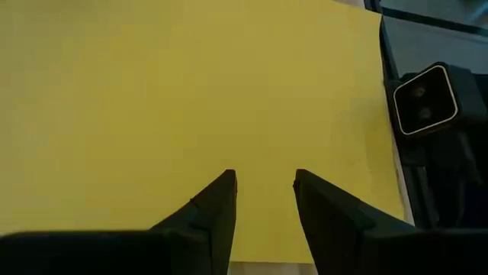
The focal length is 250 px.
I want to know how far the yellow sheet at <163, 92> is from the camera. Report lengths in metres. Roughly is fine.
0.18m

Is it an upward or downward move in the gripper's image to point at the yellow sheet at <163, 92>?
up

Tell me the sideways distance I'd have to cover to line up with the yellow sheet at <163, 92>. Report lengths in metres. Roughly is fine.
left: 0.07m

